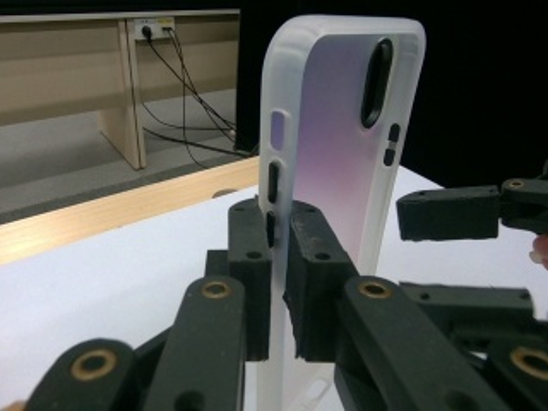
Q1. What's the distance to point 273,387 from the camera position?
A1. 13.3 centimetres

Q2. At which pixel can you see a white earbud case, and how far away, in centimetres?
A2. Not in this picture

